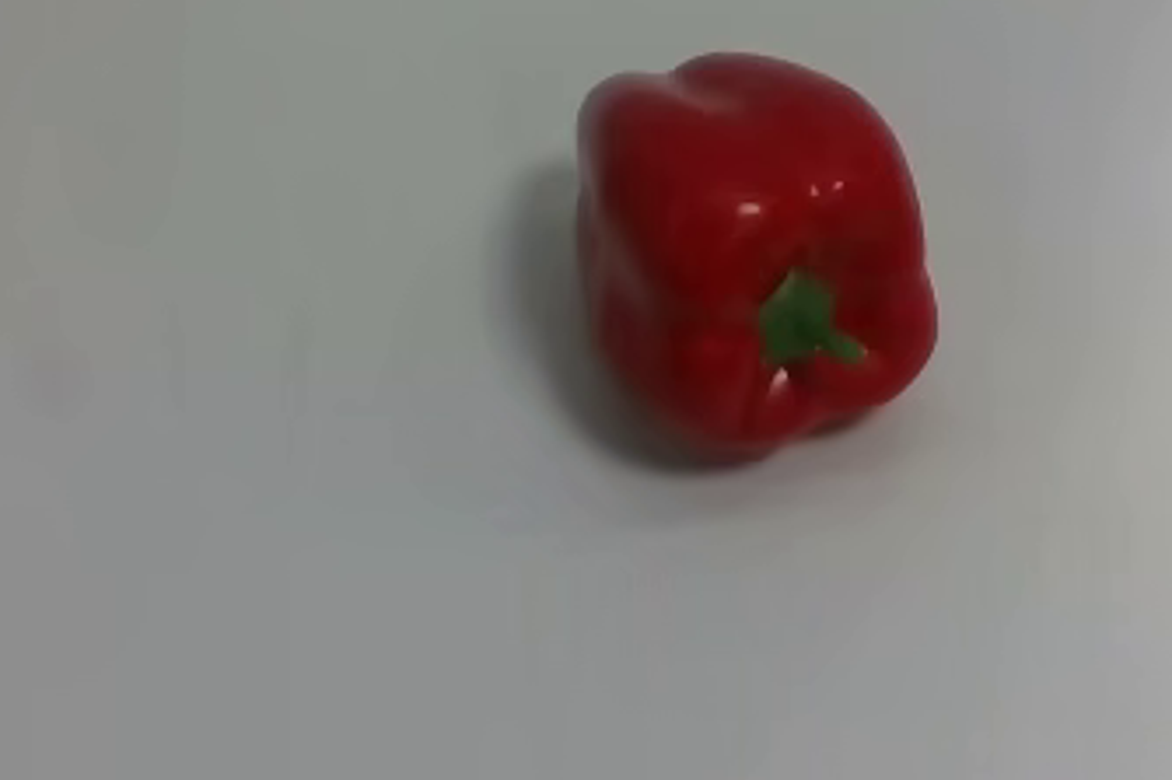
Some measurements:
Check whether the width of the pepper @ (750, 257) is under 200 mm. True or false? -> true
